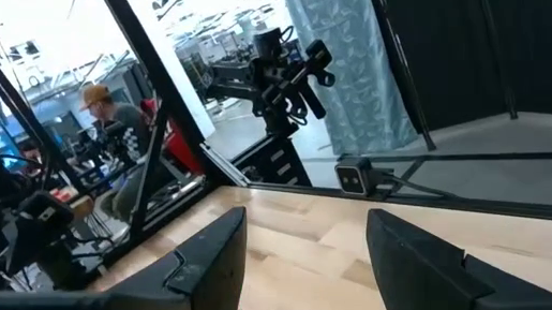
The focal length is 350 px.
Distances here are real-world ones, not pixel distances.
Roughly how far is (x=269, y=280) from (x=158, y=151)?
1.505ft

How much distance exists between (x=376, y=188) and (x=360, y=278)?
0.569ft

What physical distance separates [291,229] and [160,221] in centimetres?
37.5

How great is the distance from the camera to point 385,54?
74.34 inches

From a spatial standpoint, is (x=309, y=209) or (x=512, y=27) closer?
(x=309, y=209)

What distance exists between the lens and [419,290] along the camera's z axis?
0.074m

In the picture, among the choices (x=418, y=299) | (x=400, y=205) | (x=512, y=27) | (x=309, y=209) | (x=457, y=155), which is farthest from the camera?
(x=457, y=155)

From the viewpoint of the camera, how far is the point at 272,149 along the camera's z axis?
3.084 feet

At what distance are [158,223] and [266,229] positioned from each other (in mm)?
326

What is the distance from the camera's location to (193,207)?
780 millimetres

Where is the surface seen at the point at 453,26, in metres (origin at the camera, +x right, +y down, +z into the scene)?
(0.864, -0.624, 1.694)

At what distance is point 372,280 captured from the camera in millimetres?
338

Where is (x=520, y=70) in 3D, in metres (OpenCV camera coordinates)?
(1.139, -0.394, 1.610)

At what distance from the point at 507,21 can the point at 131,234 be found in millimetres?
1753

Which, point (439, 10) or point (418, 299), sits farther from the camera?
point (439, 10)

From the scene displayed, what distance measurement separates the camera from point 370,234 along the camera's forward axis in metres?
0.104

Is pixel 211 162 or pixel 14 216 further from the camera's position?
pixel 211 162

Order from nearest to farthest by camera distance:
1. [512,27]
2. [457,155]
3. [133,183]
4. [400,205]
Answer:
[400,205], [133,183], [512,27], [457,155]

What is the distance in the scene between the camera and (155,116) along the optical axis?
0.758m

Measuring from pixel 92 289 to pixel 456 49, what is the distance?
1832 millimetres

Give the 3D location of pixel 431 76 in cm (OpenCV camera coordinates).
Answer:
(82.9, -41.6, 185.4)

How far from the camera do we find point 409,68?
1.888 metres

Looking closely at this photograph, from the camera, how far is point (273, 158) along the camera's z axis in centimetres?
94.0
